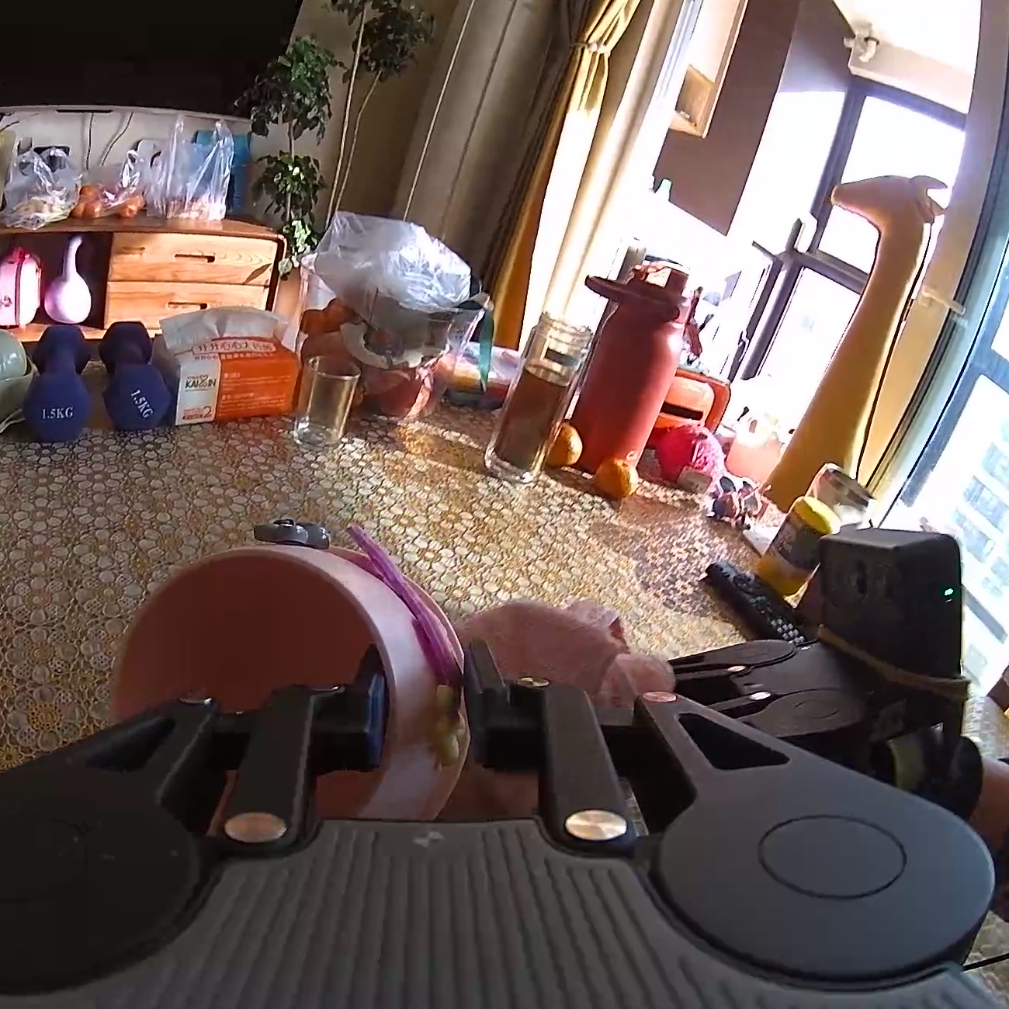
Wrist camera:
1. What would you say the width of the tall jar at pixel (538, 400) is?
about 2.4 inches
2. Tell me how far it is between the bagged fruit container at pixel (400, 310) and the tall jar at pixel (538, 400).
about 6.6 inches
